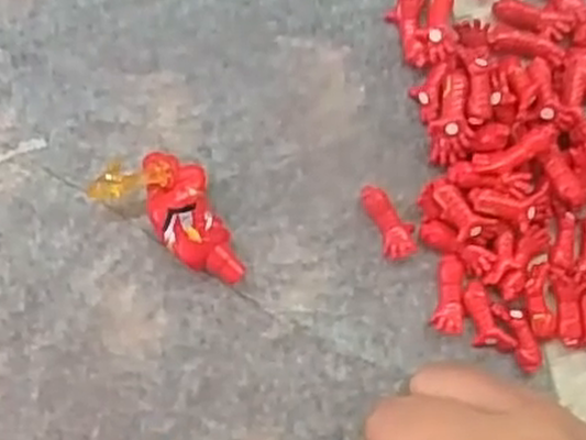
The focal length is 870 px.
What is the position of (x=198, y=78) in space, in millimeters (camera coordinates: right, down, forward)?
(-27, -41, 255)

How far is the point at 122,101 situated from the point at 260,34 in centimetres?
4.4

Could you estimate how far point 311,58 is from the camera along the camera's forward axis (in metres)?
0.257

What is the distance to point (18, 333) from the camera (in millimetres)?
252

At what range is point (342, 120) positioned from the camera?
0.844 ft

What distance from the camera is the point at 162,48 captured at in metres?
0.254

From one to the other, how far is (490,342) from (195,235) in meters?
0.092

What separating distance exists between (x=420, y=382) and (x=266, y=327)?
0.047 m

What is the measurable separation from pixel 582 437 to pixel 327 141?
4.26 inches

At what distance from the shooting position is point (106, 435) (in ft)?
0.828

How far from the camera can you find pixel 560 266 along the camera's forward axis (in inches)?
10.00

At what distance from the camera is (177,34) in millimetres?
254

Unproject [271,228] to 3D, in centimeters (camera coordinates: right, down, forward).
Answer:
(-0.6, 0.2, 25.6)

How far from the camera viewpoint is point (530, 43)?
254 mm

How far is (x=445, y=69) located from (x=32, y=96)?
119mm

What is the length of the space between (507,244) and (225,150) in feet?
0.284

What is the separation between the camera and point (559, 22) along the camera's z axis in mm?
255

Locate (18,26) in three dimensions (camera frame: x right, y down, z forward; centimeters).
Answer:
(-7.9, -5.5, 25.2)
